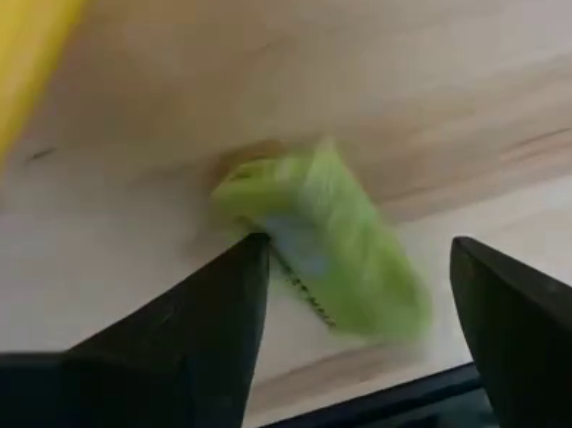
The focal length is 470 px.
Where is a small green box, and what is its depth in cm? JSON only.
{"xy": [320, 256], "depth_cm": 11.0}
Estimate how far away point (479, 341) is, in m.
0.09
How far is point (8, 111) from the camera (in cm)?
8.0
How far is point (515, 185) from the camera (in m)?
0.12
